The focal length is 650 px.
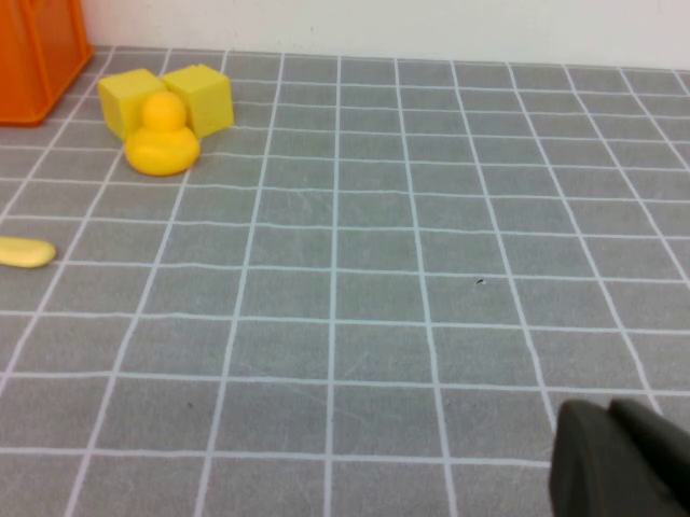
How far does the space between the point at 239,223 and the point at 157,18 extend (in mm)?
281

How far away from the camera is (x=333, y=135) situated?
490 mm

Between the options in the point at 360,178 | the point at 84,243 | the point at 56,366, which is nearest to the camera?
the point at 56,366

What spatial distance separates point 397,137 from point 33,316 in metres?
0.282

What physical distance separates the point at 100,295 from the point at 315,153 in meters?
0.190

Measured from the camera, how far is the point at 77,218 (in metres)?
0.397

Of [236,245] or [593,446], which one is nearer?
[593,446]

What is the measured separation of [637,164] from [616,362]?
20.9cm

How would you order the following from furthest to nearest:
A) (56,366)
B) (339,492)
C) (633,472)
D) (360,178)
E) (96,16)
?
(96,16)
(360,178)
(56,366)
(339,492)
(633,472)

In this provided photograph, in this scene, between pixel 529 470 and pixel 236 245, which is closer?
pixel 529 470

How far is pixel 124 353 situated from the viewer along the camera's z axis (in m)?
0.317

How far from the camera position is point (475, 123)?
51.4 centimetres

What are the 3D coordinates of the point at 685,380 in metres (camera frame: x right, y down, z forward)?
(0.167, 0.053, 0.322)

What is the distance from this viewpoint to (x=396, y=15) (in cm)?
57.6

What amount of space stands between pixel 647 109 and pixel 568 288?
25.9 cm

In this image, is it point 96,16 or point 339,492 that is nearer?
point 339,492

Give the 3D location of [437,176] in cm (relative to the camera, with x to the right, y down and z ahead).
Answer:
(6.5, -6.7, 45.4)

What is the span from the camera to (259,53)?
594mm

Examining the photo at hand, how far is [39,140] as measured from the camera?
46.2 cm

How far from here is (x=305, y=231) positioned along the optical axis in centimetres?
39.9

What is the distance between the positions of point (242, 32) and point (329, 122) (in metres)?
0.150

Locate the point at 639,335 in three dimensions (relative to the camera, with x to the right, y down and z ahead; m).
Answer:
(0.155, 0.033, 0.345)

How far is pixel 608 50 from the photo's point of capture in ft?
1.950
